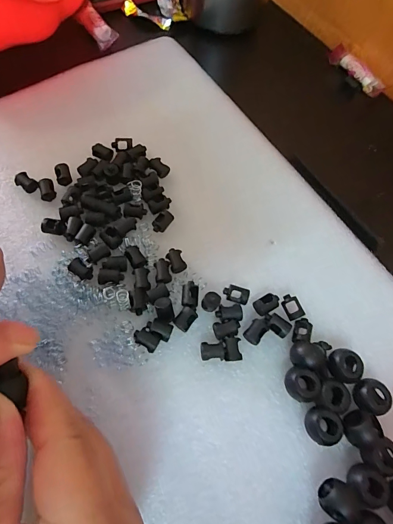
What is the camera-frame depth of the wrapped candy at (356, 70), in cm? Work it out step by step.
Edge pixels: (331, 50), (380, 93)
Physical size across the line of sight ≈ 5.7 cm
Size in the image = sqrt((380 - 331)^2 + (93 - 50)^2) = 65 px
Focal length ≈ 340 px
Distance from the camera = focal length * physical size / size in the image = 340 * 5.7 / 65 = 29.8 cm
